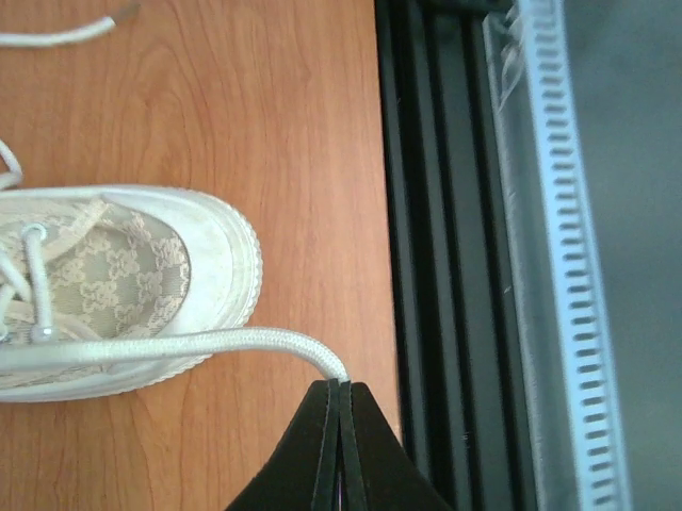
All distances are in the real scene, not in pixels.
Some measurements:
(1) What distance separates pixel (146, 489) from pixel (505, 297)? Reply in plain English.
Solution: Looks like 23.8 centimetres.
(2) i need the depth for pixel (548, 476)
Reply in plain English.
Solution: It's 26.7 centimetres away.
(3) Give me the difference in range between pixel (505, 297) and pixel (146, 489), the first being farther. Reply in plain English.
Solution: Approximately 6.5 centimetres.
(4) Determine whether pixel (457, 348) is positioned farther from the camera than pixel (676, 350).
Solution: nope
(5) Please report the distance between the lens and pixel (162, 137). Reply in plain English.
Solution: It's 23.5 centimetres away.
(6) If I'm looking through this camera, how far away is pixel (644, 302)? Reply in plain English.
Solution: Roughly 30.7 centimetres.
